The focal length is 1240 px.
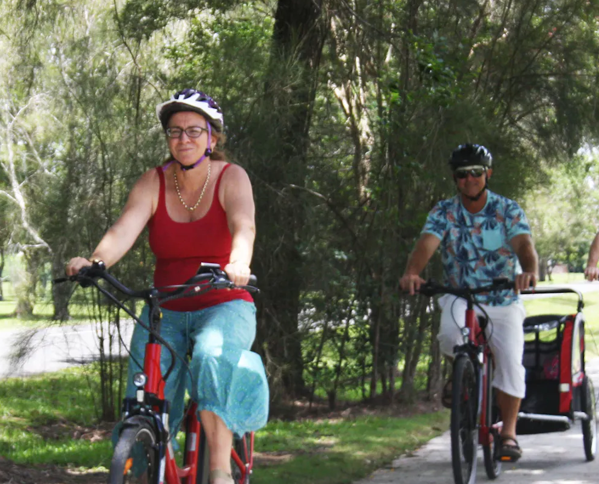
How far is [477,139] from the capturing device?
12.2 meters

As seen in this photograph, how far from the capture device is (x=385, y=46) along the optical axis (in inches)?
501

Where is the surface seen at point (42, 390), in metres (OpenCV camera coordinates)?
(-3.34, 1.92, 16.17)

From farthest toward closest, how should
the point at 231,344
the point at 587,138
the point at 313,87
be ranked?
the point at 587,138 → the point at 313,87 → the point at 231,344

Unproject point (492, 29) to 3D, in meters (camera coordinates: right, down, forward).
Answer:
(2.13, -2.35, 13.67)

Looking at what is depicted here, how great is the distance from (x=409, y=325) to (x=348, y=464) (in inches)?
152

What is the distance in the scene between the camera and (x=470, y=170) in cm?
817

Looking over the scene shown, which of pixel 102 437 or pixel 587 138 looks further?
pixel 587 138

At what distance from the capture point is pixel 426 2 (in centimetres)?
1297

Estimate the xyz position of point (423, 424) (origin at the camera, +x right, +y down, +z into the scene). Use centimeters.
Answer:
(118, 174, 1180)

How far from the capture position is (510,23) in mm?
13881

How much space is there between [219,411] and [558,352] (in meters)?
4.36

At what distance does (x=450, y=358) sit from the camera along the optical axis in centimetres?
843

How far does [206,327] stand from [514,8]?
9413 mm

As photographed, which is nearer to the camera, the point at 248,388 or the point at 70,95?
the point at 248,388

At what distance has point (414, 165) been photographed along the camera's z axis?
11985 millimetres

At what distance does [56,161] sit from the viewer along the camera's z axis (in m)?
13.4

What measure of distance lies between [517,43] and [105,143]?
15.7ft

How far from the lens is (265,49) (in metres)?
11.8

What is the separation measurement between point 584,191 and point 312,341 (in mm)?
33556

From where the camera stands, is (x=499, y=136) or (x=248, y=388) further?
(x=499, y=136)

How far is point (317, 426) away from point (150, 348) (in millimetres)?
6963

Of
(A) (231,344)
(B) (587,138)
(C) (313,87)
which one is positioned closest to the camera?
(A) (231,344)
